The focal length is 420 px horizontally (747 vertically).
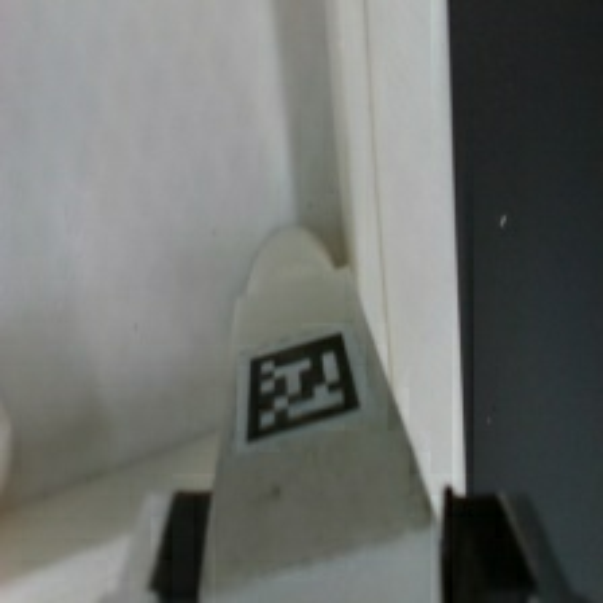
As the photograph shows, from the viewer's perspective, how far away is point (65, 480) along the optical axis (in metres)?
0.148

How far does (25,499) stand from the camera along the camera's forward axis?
148mm

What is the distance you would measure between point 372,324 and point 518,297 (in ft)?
0.224

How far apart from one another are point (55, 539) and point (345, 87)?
116mm

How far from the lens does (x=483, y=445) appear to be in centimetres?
16.5

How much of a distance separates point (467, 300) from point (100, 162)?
0.125 meters

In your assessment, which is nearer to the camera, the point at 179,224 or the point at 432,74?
the point at 432,74

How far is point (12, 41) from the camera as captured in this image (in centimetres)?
12.3

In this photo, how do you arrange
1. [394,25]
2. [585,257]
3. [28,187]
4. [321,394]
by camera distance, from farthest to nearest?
[585,257] → [28,187] → [394,25] → [321,394]

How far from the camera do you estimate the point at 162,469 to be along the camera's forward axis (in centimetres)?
14.2

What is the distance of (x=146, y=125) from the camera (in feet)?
0.429

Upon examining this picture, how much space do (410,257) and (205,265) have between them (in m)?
0.066

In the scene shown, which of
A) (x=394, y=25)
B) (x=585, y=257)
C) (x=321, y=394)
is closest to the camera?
(x=321, y=394)

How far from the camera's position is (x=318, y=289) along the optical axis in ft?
0.357

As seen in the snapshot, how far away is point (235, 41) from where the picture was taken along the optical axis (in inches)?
5.07

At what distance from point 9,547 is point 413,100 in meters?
0.144

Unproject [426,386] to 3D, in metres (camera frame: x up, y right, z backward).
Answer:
(-0.015, 0.036, -0.126)

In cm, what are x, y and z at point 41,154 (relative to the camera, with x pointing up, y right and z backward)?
(2.4, -8.0, -12.9)

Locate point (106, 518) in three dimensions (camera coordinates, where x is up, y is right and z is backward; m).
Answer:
(-0.039, -0.062, -0.132)

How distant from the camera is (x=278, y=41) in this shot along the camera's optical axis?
130 mm

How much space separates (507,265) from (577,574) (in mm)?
90

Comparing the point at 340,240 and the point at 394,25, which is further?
the point at 340,240

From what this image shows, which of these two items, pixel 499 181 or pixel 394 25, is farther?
pixel 499 181
